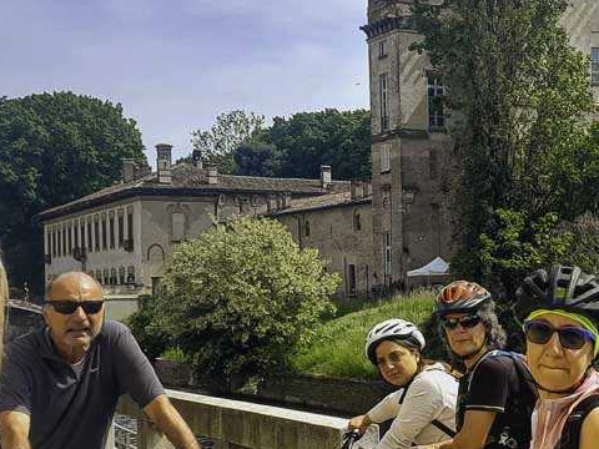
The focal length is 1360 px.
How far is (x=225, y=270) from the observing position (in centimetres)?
5132

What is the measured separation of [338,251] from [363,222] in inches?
129

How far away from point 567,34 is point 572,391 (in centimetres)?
6123

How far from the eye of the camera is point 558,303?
135 inches

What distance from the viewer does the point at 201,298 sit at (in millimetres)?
51039

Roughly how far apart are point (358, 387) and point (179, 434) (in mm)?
39683

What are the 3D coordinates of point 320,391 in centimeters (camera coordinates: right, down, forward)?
(74, 582, 4792)

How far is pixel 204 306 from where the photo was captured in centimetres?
5130

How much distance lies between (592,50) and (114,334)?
221 ft

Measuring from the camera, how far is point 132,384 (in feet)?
20.1

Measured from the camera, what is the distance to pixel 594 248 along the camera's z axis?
47412 mm

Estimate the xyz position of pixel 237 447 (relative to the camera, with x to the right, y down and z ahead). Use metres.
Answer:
(-0.39, 1.43, 8.86)

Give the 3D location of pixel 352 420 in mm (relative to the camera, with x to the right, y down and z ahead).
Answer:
(280, 1039, 7219)

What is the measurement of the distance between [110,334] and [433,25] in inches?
2154

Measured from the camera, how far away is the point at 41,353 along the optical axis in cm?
616

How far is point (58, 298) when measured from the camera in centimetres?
610

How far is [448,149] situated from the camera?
236 ft

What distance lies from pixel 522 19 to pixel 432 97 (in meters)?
15.0
